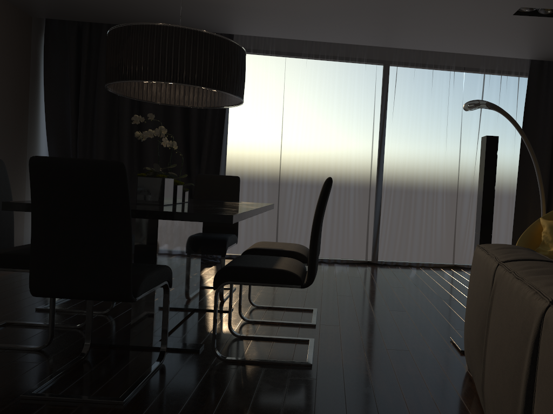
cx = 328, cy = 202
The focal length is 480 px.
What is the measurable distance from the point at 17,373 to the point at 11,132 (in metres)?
3.41

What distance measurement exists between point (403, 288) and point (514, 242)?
1864 mm

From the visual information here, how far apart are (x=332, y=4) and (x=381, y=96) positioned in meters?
1.79

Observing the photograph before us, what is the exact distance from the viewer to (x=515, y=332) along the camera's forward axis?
1.39m

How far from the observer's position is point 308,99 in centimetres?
564

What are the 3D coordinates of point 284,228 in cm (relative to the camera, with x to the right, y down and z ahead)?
(-52, 32, 567)

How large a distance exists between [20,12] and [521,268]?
5.27 metres

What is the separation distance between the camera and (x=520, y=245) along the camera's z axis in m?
4.35

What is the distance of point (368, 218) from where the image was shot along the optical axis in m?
5.77

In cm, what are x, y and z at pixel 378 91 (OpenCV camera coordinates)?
(61, -134, 573)

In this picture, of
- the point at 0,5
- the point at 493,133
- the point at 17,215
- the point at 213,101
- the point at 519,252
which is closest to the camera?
the point at 519,252

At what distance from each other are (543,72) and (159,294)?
500 centimetres

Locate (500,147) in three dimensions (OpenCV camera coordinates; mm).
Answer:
(2130, -675, 5896)

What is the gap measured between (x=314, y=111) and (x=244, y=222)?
157 cm

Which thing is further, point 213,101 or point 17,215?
point 17,215

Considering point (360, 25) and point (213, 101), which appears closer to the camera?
point (213, 101)

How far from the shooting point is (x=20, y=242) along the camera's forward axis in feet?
16.2

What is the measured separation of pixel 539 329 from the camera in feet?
3.92

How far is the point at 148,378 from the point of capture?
2142 mm

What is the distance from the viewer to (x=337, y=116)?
5.65 meters

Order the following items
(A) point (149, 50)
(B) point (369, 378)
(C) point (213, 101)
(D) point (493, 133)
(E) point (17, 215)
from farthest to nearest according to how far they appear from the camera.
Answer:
(D) point (493, 133), (E) point (17, 215), (C) point (213, 101), (A) point (149, 50), (B) point (369, 378)

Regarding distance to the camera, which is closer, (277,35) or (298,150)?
(277,35)

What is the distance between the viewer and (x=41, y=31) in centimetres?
512
